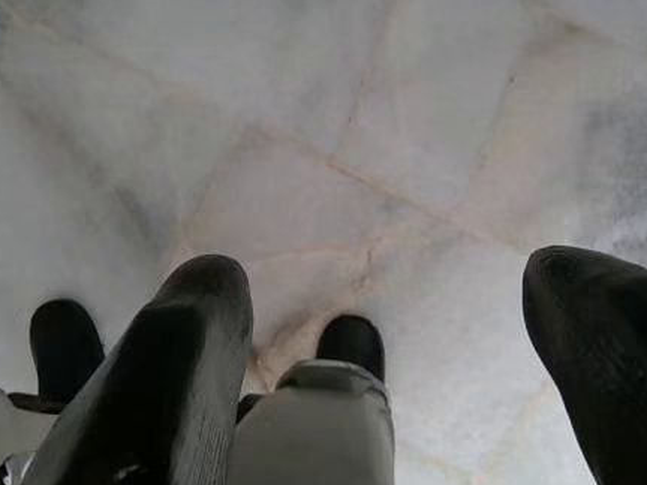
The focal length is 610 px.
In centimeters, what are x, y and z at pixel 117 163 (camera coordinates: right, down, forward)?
(-23.6, -9.0, 69.1)

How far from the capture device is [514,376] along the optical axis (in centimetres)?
63.4

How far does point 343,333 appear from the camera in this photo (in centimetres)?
63.1

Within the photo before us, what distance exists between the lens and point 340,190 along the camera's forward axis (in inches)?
26.23

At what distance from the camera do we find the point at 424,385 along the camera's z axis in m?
0.639

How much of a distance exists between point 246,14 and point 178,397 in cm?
69.3

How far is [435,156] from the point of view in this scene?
66.2 cm

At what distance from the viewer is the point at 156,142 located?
2.262 ft

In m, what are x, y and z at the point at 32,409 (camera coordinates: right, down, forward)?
(-0.248, 0.142, 0.515)

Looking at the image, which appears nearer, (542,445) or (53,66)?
(542,445)

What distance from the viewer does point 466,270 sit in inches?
25.49

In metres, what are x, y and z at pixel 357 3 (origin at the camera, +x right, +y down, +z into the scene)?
(0.039, -0.274, 0.686)

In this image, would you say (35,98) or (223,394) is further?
(35,98)

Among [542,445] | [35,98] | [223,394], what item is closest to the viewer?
[223,394]

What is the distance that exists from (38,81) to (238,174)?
0.888 ft

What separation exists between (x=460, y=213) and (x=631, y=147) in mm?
199

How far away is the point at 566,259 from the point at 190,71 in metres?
0.661

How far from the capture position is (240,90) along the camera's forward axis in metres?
0.687

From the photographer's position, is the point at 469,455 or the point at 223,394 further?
the point at 469,455

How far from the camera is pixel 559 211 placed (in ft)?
2.126

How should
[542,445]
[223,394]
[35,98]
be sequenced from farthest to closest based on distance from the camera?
1. [35,98]
2. [542,445]
3. [223,394]

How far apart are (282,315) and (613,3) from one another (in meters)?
0.507

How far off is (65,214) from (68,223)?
11 millimetres
